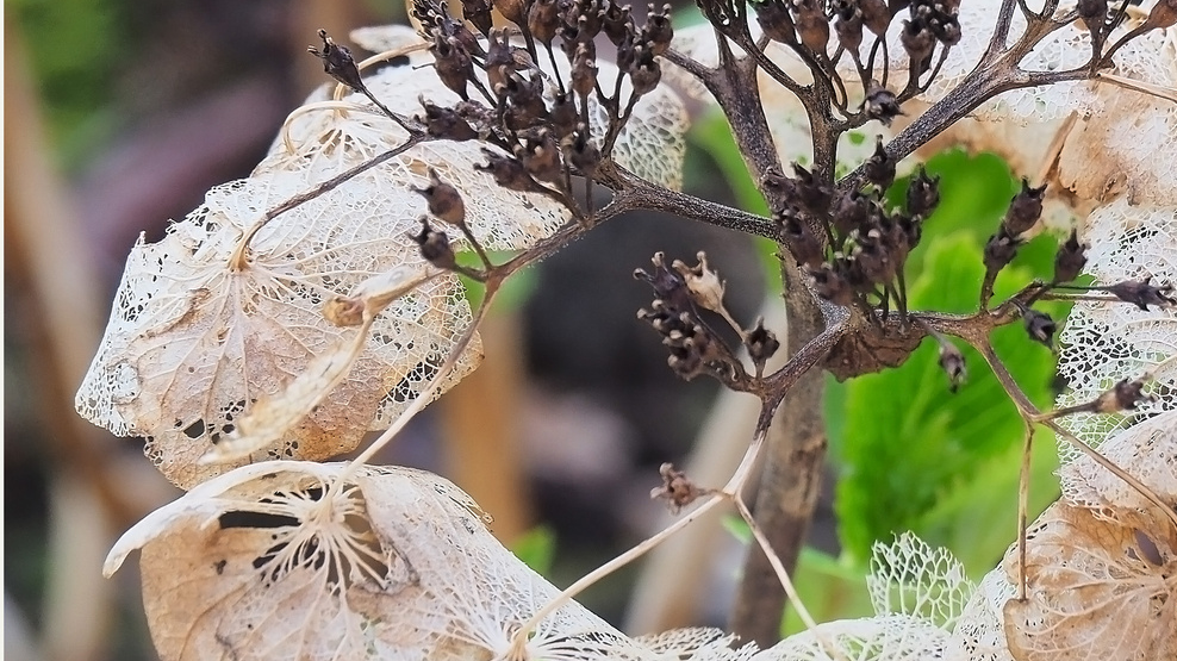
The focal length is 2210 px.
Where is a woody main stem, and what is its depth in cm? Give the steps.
Position in the image: (785, 473)
Endpoints: (760, 642), (807, 278)
Apparent size = √((807 - 760)² + (642 - 278)²) = 367 px
Real size ≈ 3.5 cm
Distance from the camera = focal length × real size / apparent size = 2210 × 3.5 / 367 = 21.1 cm
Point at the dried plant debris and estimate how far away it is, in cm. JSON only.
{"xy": [826, 124], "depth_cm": 19.4}
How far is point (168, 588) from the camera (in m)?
0.189
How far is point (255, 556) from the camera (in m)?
0.192
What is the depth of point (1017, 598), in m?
0.189
